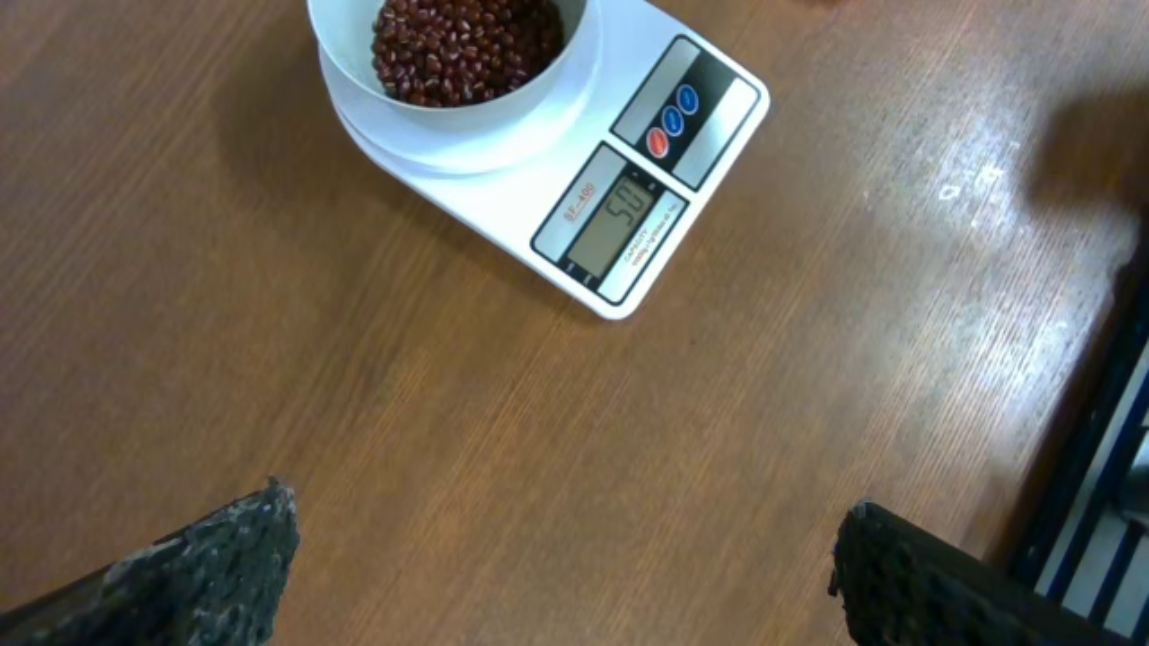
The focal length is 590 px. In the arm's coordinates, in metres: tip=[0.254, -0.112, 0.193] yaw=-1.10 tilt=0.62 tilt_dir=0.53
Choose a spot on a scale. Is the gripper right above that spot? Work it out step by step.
Scale: at (719, 108)
Where the gripper would land: (586, 455)
Offset right in the picture ~ 0.069 m
Offset up in the picture ~ 0.180 m
Picture right, in the arm's axes = (cos(yaw), sin(yaw)) = (cos(-1.10), sin(-1.10)) = (0.454, -0.891)
Picture up, in the arm's axes = (-sin(yaw), cos(yaw)) = (0.891, 0.454)
Move = offset right * picture right + offset up * picture up = 0.069 * (0.454, -0.891) + 0.180 * (0.891, 0.454) = (0.192, 0.020) m
Goal = tip + move = (0.254, -0.112) + (0.192, 0.020) = (0.446, -0.092) m
Distance to move = sqrt(0.192**2 + 0.020**2) = 0.193 m
Lined up (within 0.02 m)? 0.193 >= 0.02, so no
